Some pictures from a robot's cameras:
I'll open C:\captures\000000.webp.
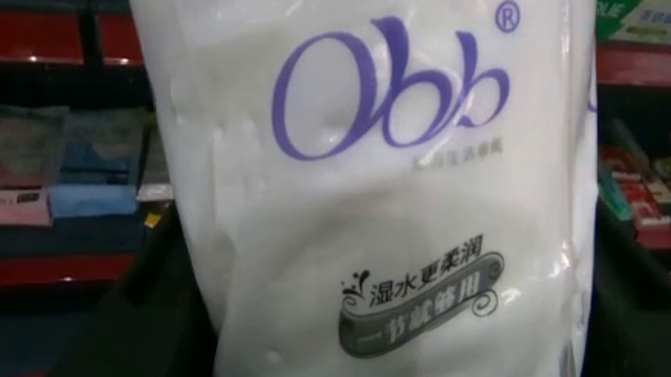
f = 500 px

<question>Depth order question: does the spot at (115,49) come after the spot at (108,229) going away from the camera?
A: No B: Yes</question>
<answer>A: No</answer>
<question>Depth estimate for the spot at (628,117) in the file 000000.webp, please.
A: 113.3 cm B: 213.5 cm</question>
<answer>A: 113.3 cm</answer>
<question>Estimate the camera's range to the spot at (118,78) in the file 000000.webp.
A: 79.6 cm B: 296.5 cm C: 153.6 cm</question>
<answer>A: 79.6 cm</answer>
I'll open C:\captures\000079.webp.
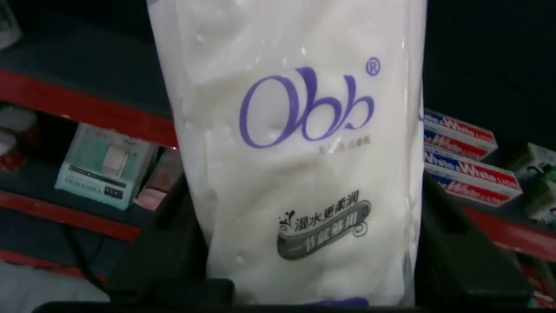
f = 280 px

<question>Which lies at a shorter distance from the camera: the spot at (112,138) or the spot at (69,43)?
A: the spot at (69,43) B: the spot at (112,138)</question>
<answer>A: the spot at (69,43)</answer>
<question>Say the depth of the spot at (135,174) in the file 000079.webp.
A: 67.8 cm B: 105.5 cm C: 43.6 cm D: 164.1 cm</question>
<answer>A: 67.8 cm</answer>
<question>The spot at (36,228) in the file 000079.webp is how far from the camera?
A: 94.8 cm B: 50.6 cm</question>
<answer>A: 94.8 cm</answer>
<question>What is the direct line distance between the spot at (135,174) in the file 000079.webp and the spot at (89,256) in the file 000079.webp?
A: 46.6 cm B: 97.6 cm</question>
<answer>A: 46.6 cm</answer>
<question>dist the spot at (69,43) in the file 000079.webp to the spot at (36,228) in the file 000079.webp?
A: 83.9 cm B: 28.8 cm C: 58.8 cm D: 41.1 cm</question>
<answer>A: 83.9 cm</answer>
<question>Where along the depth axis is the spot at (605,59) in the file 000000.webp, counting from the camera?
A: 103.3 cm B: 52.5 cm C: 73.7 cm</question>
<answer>B: 52.5 cm</answer>
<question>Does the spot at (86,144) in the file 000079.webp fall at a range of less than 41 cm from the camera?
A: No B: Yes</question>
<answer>A: No</answer>
